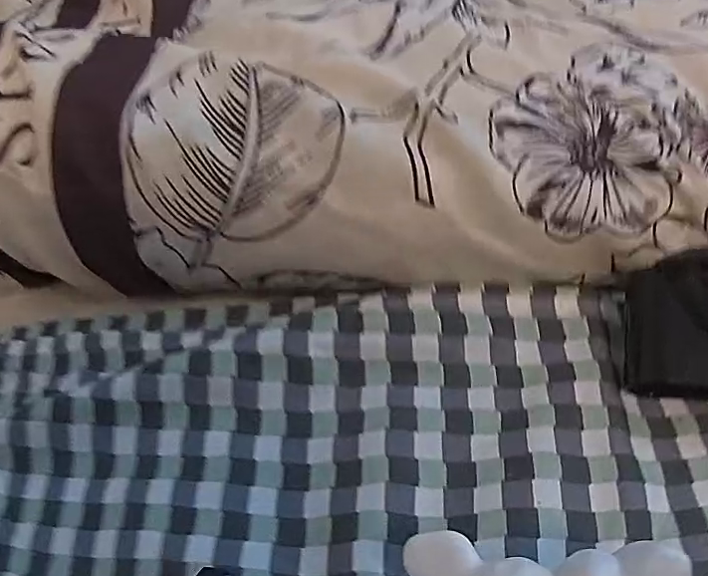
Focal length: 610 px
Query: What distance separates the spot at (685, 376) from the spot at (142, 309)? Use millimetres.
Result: I get 218 millimetres.
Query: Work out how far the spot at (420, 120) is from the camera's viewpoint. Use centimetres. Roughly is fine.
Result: Close to 22 centimetres.
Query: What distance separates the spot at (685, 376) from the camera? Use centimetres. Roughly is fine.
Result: 18 centimetres from the camera.
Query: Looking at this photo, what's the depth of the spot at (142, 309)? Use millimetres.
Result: Estimated at 259 millimetres.
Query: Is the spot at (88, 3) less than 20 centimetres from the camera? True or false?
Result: False
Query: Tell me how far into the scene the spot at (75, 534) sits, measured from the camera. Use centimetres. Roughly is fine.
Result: Depth: 19 centimetres.
